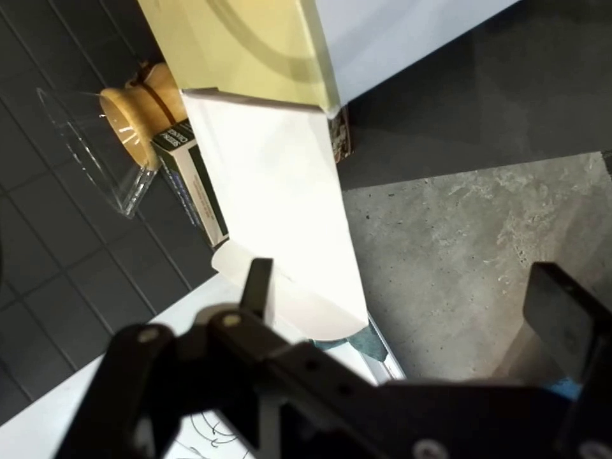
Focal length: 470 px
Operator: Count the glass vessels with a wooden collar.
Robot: Just one.
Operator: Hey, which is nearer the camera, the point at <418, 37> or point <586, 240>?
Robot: The point at <418, 37>
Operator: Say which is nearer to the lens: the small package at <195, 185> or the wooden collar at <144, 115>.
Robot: The small package
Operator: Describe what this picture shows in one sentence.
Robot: A black gripper is in front of an open box with a white flap, with a glass vessel with a wooden collar and a small dark box beside it, near dark tiles and a grey concrete-like surface.
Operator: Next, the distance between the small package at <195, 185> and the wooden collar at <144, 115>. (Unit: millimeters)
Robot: 122mm
